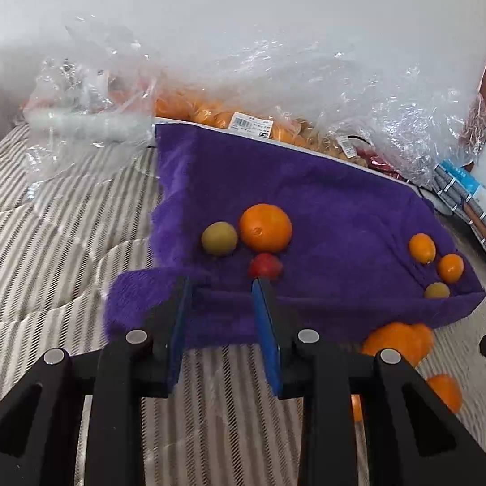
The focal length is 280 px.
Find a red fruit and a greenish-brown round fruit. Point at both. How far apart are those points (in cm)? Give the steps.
Red fruit: pixel (264, 266), depth ≈ 17.5 cm
Greenish-brown round fruit: pixel (219, 240), depth ≈ 18.6 cm
Difference across the image ≈ 3.3 cm
Depth difference = 18.6 - 17.5 = 1.1 cm
Straight-line distance = sqrt(difference across the image^2 + depth difference^2) = sqrt(3.3^2 + 1.1^2) = 3.5 cm
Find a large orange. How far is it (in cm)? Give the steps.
Position in the image: (264, 225)
Edge pixels: (238, 228), (291, 228)
Size in the image = 291 - 238 = 53 px
Actual size ≈ 4.0 cm
Depth = focal length * actual size / size in the image = 280 * 4.0 / 53 = 21.1 cm
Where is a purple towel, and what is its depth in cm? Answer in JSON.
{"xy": [351, 278], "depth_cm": 21.1}
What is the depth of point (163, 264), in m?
0.149
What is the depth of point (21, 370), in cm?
10.0
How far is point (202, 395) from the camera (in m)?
0.122
